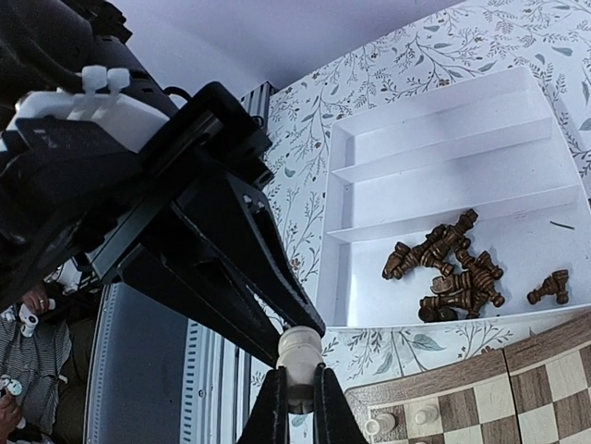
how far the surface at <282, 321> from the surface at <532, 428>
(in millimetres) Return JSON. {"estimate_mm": 283}
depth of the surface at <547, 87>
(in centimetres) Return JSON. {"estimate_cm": 26.9}
